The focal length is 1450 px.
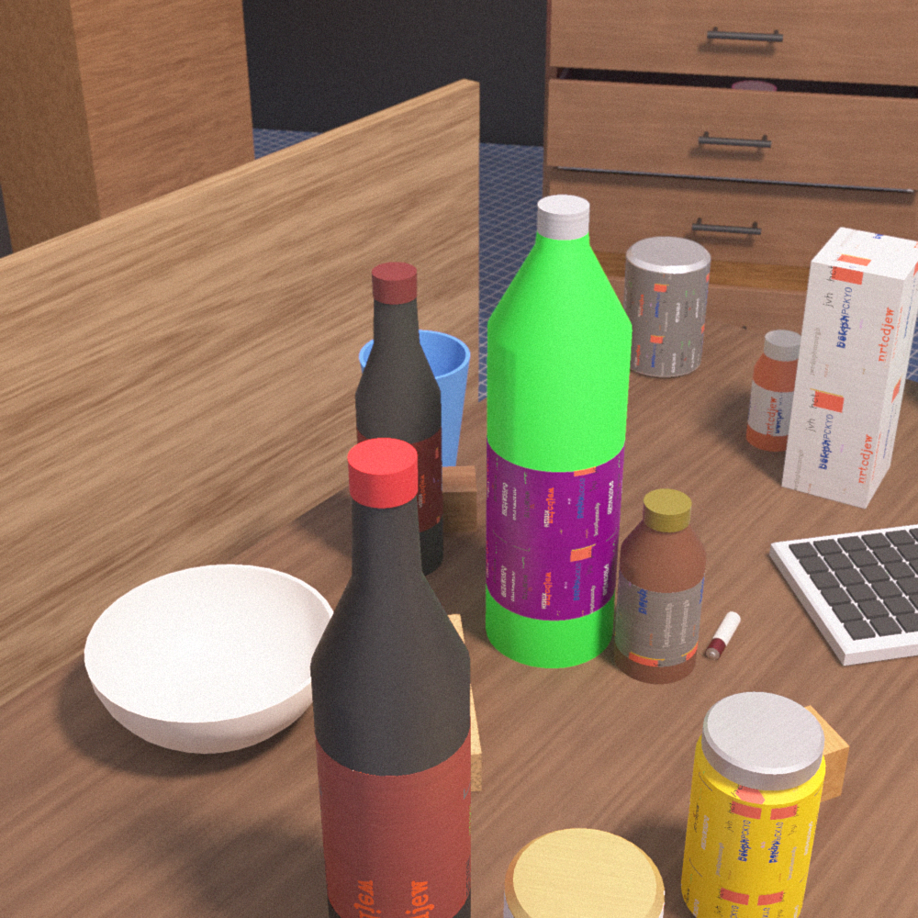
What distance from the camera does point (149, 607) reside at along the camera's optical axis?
96.0cm

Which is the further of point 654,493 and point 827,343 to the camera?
point 827,343

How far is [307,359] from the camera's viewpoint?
1.418 m

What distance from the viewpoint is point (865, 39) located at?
6.770 ft

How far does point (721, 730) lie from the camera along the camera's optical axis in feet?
2.418

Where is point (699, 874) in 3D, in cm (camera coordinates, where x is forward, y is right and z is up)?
(76.8, 12.7, -22.0)

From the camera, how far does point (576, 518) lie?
0.909 metres

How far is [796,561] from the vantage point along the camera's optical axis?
3.444 ft

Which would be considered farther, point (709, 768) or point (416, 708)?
point (709, 768)

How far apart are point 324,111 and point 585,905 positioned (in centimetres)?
335.7

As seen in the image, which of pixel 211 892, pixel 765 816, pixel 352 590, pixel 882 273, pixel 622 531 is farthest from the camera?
pixel 622 531

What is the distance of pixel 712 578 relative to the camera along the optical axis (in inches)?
41.56

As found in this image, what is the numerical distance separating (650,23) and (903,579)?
1304 mm

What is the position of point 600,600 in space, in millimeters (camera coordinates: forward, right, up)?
(958, 93, -93)

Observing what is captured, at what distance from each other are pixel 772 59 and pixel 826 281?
1153mm

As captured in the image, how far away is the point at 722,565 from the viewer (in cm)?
107.0

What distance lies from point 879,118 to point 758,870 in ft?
5.268
